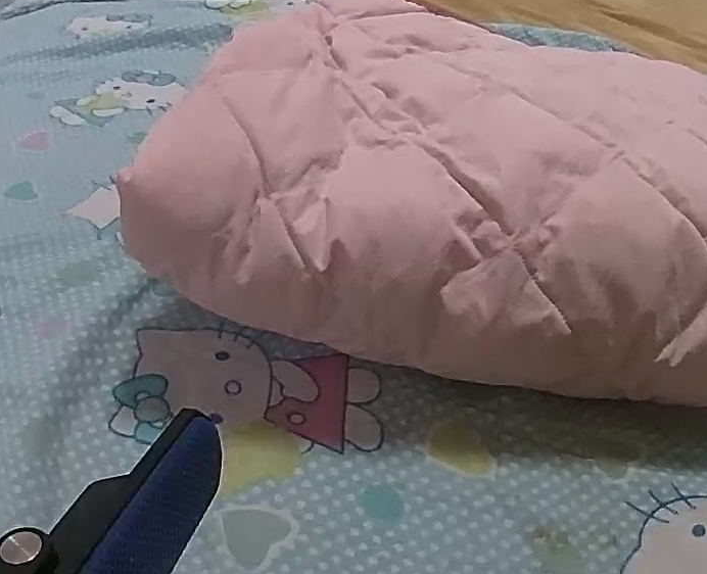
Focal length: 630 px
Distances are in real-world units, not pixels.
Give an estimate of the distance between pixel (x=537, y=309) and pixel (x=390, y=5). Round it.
28 centimetres
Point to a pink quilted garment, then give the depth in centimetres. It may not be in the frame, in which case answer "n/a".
(x=575, y=206), 25 centimetres
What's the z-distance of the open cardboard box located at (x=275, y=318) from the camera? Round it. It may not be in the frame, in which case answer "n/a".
n/a
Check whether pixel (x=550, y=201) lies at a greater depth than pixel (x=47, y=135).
no
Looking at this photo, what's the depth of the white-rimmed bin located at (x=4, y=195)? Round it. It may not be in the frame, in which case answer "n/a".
n/a
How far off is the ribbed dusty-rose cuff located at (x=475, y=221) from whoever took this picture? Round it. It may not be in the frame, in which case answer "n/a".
n/a
